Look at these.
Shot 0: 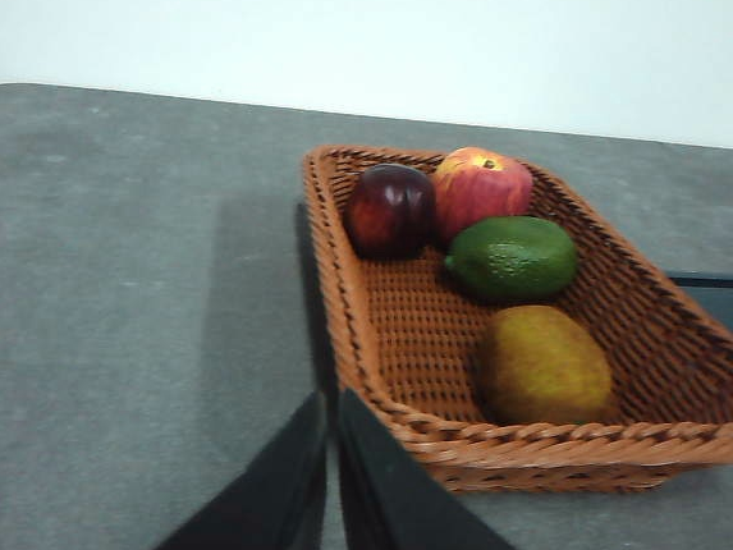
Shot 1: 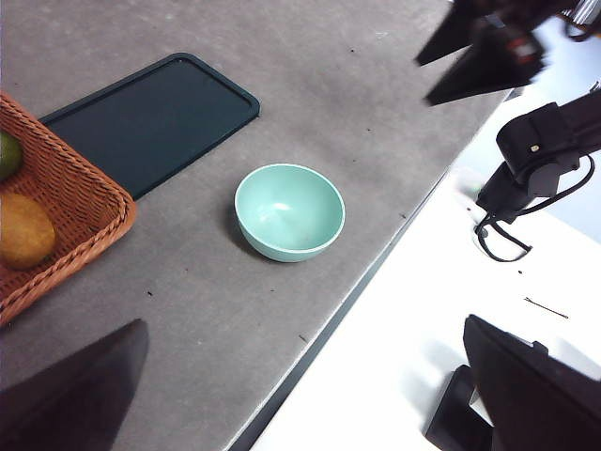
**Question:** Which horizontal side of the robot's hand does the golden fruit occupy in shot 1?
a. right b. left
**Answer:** b.

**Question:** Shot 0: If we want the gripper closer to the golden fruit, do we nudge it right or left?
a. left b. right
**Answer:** b.

